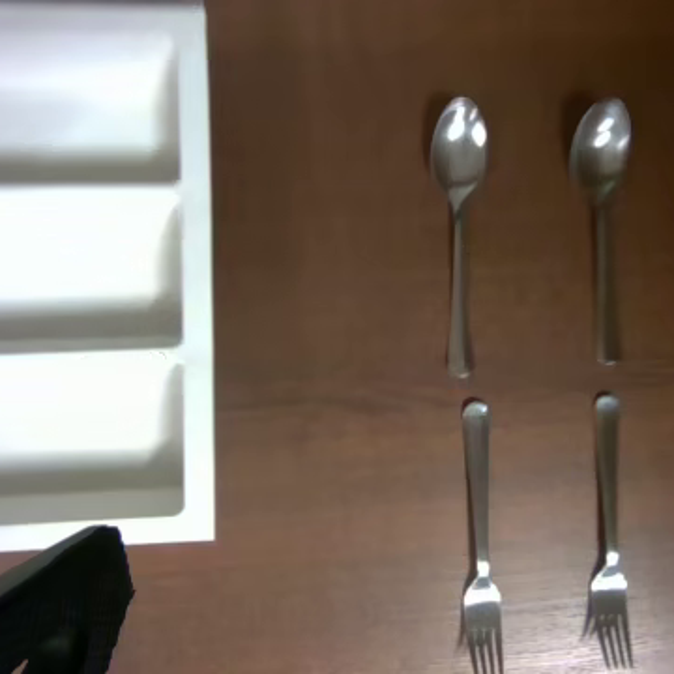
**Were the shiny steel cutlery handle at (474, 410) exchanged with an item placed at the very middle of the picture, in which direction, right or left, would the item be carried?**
Right.

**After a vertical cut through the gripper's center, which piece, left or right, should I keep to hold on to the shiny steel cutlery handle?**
Right.

